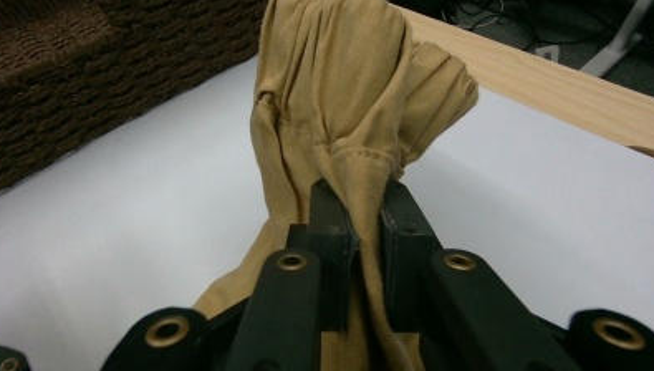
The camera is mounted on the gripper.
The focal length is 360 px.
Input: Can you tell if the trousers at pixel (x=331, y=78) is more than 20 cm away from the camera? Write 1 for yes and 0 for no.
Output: 0
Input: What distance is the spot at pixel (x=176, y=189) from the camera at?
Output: 24.2 cm
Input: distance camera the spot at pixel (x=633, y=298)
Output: 17.3 cm
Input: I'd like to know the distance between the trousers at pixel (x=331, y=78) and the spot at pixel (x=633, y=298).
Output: 18.3 cm
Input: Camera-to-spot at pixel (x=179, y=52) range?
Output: 28.1 cm
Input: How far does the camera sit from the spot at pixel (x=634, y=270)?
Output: 18.1 cm
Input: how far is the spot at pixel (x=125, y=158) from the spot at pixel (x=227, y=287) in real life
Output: 14.5 cm
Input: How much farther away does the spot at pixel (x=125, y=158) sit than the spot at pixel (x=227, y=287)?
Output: 7.8 cm
